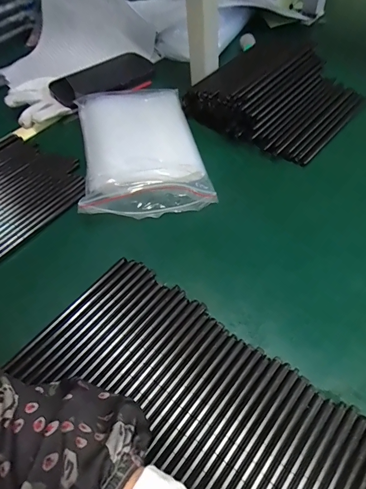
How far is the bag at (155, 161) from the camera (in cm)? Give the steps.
Edges: (78, 202), (217, 201)
Physical span ~ 17.9 cm
Span in the image = sqrt((217 - 78)**2 + (202 - 201)**2) = 139 px
Focal length ~ 350 px
Depth = focal length * physical span / span in the image = 350 * 17.9 / 139 = 45.1 cm
